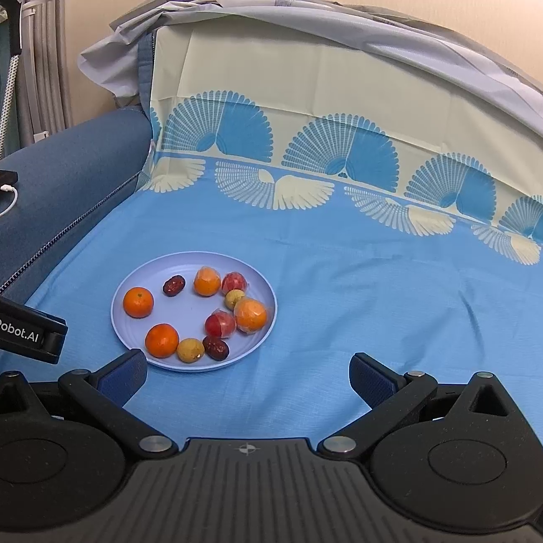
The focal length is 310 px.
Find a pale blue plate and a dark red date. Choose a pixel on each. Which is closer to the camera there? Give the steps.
Pale blue plate: pixel (187, 312), depth ~ 37.8 cm
Dark red date: pixel (217, 349), depth ~ 31.8 cm
Depths: 31.8 < 37.8
Closer to the camera: dark red date
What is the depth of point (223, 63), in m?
0.590
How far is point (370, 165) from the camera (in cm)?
64.8
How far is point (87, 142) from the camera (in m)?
0.499
